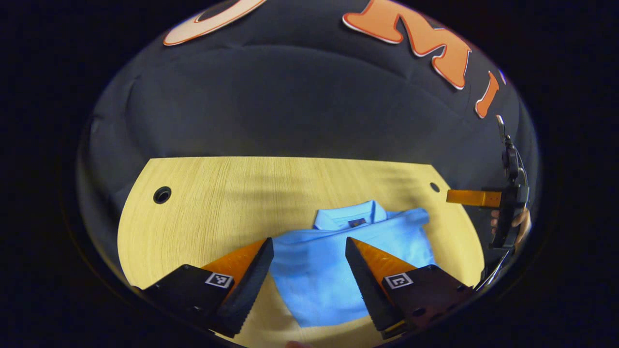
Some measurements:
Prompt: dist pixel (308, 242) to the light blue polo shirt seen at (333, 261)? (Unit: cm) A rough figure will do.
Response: approx. 6cm

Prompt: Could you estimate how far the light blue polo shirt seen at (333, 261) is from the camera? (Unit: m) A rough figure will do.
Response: approx. 0.23m

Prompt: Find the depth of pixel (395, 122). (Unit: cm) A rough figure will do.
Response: approx. 31cm

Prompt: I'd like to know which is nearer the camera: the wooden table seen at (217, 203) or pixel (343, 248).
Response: pixel (343, 248)

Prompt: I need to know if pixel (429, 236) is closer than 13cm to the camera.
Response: no

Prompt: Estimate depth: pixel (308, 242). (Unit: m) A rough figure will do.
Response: approx. 0.25m

